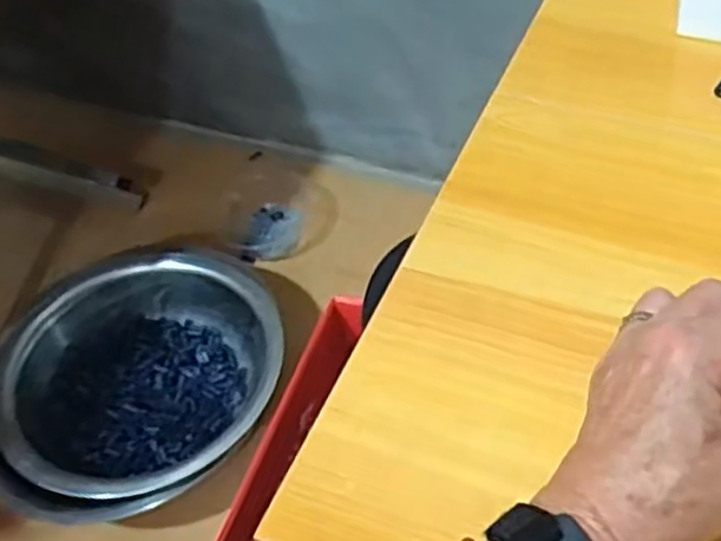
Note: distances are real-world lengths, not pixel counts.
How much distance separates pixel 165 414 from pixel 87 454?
8.8 cm

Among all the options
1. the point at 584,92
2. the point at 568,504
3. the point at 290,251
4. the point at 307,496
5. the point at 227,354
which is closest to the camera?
the point at 568,504

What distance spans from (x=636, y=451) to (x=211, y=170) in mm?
1101

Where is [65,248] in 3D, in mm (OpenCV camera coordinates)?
(-410, -32, 1265)

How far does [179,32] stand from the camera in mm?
1149

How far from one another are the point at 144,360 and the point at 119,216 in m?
0.33

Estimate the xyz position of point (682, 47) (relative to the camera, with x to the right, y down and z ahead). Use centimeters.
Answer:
(21.2, -14.7, 49.9)

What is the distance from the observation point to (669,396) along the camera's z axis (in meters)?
0.29

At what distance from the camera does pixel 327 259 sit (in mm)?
1187

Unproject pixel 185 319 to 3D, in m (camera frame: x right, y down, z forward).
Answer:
(-0.207, 0.060, 1.060)

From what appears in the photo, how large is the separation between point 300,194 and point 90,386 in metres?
0.37

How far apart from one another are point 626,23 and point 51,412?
0.81 meters

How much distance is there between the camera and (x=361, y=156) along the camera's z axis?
1.19 meters

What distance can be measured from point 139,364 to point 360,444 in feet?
2.24

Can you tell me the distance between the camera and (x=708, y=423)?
0.28 m

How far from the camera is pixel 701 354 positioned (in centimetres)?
29.5

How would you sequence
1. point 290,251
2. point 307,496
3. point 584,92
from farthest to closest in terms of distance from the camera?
point 290,251
point 584,92
point 307,496

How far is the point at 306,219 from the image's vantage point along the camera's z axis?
3.861 feet

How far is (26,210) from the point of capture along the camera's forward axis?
1292 millimetres

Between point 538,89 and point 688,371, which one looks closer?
point 688,371

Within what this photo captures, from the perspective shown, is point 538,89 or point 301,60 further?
point 301,60

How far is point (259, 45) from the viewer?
3.899ft
